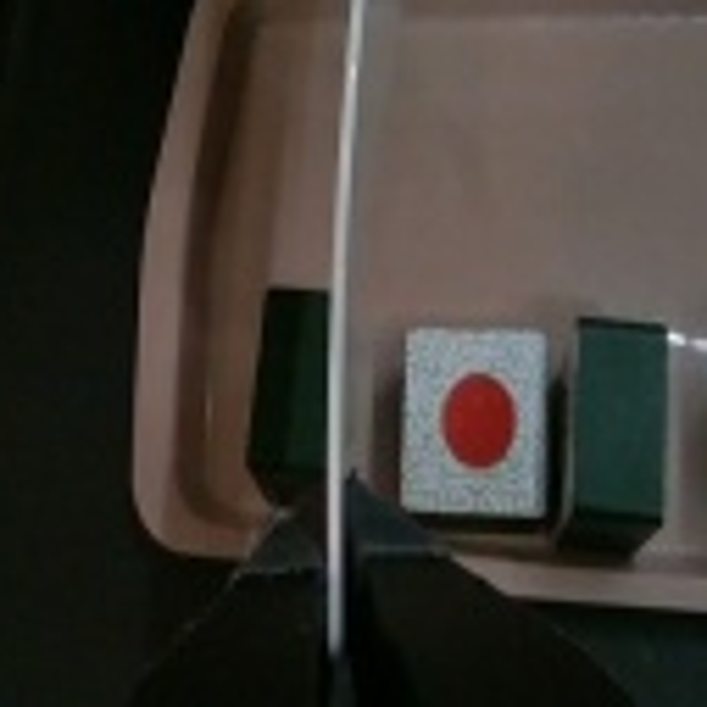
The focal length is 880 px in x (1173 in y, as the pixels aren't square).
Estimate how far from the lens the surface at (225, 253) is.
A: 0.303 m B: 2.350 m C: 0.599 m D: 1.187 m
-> A
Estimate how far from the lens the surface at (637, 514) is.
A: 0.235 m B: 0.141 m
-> A
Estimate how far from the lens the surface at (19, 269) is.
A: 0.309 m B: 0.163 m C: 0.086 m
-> A
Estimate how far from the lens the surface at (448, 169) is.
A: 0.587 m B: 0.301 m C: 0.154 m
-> B
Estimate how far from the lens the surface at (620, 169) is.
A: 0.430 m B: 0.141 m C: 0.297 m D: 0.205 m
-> C
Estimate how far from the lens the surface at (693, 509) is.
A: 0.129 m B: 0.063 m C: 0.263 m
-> C
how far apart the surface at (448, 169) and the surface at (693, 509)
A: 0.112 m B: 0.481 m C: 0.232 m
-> A
